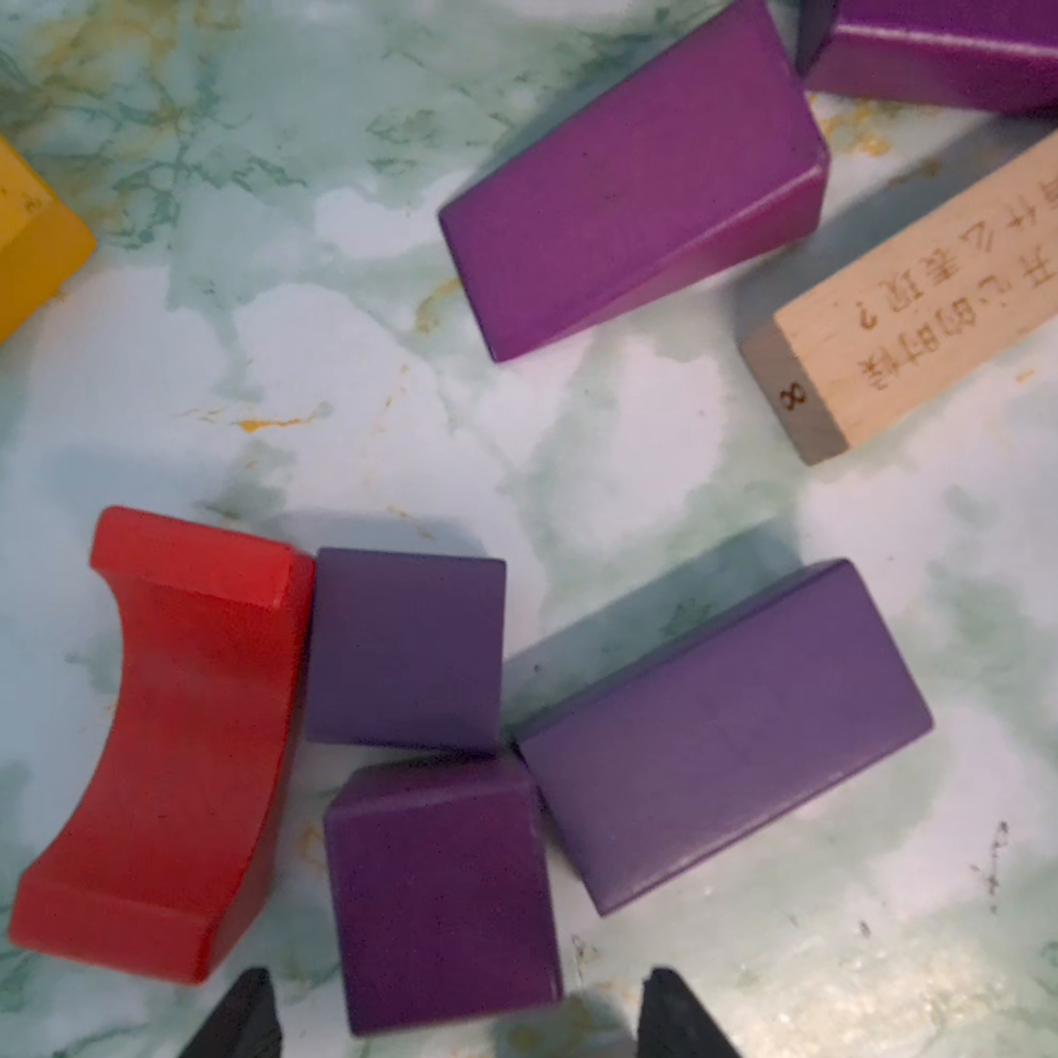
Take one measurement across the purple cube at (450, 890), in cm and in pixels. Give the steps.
Physical size ≈ 3.0 cm
Endpoints: (332, 905), (547, 878)
Apparent size = √((547 - 332)² + (905 - 878)²) = 217 px
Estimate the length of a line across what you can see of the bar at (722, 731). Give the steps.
Physical size ≈ 3.1 cm
Endpoints: (673, 642), (772, 821)
Apparent size = √((772 - 673)² + (821 - 642)²) = 205 px
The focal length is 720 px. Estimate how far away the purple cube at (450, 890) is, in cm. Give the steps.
Depth = focal length · physical size / apparent size = 720 · 3.0 / 217 = 10.0 cm
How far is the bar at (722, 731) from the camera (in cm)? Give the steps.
Depth = focal length · physical size / apparent size = 720 · 3.1 / 205 = 10.9 cm
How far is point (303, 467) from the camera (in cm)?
13.0
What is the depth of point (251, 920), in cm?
11.6
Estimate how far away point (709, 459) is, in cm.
13.1
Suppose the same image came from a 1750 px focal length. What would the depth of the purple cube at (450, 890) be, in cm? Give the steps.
Depth = focal length · physical size / apparent size = 1750 · 3.0 / 217 = 24.2 cm
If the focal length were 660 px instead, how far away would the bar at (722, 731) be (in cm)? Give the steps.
Depth = focal length · physical size / apparent size = 660 · 3.1 / 205 = 10.0 cm
